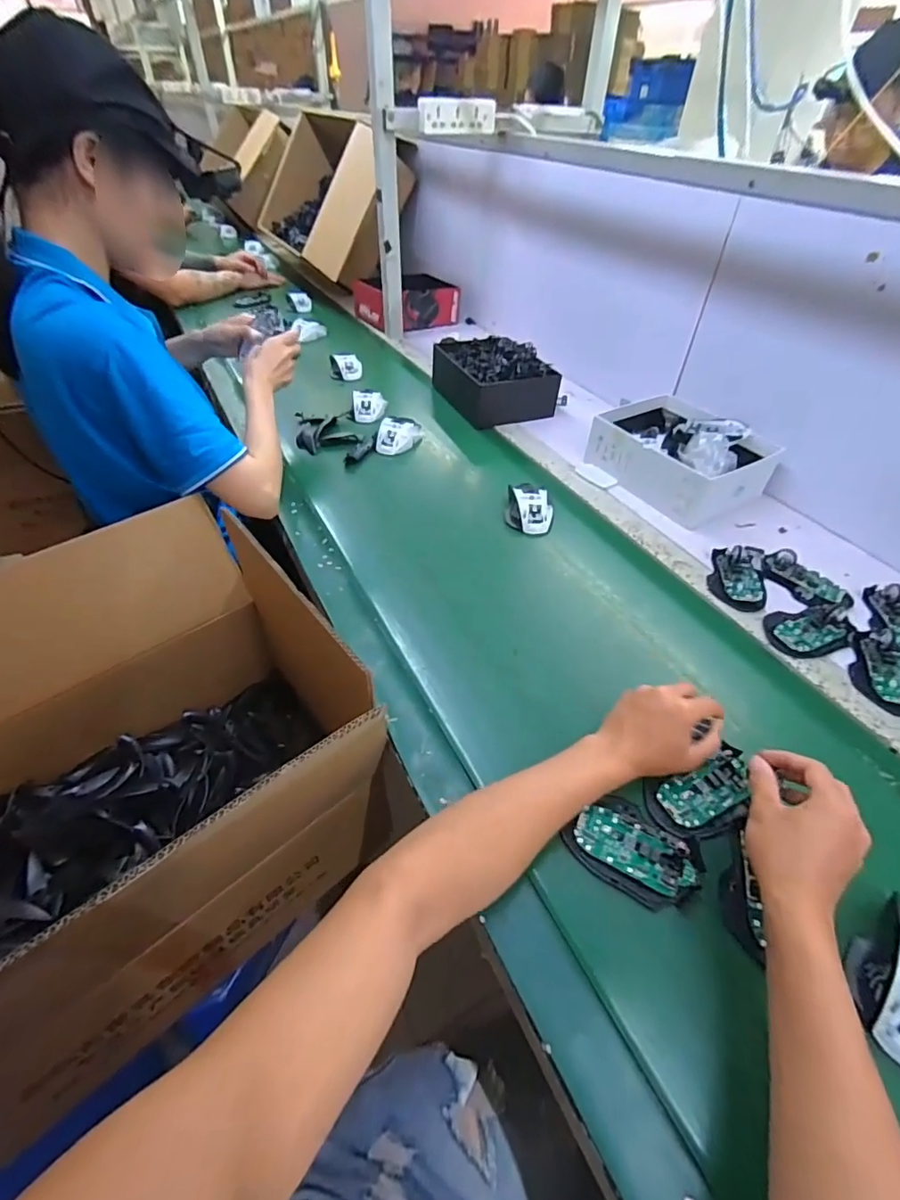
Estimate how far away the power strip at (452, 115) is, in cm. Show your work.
Edges: (418, 115), (496, 115)
Physical size ≈ 16.2 cm
Apparent size = 496 − 418 = 78 px
Focal length ≈ 500 px
Distance from the camera = focal length × physical size ÷ apparent size = 500 × 16.2 ÷ 78 = 103.8 cm
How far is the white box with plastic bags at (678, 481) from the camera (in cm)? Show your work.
Edges: (599, 413), (757, 499)
Physical size ≈ 30.1 cm
Apparent size = √((757 − 599)² + (499 − 413)²) = 180 px
Distance from the camera = focal length × physical size ÷ apparent size = 500 × 30.1 ÷ 180 = 83.6 cm
